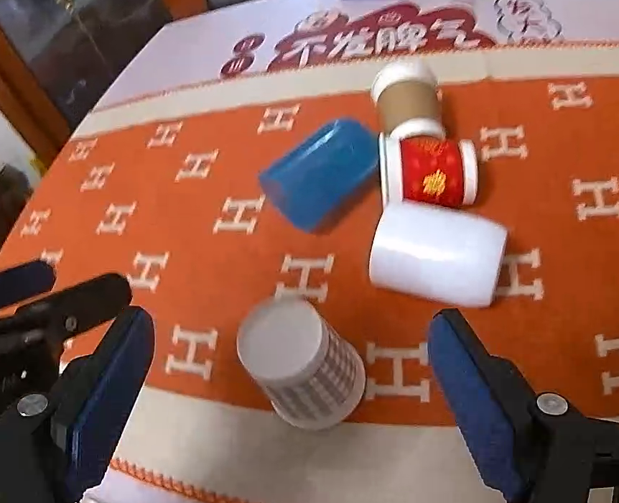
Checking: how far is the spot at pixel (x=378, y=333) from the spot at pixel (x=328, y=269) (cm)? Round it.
8 centimeters

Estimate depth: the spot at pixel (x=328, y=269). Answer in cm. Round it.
39 centimeters

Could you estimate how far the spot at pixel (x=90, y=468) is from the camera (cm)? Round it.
8 centimeters

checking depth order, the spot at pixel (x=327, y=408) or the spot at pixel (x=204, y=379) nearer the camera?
the spot at pixel (x=327, y=408)

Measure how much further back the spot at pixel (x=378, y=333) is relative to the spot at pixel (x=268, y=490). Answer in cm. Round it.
5 centimeters

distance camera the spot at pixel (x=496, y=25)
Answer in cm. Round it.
53 centimeters

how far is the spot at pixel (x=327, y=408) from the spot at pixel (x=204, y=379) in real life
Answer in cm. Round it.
12 centimeters

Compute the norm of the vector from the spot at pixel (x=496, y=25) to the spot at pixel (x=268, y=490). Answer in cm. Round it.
63 centimeters

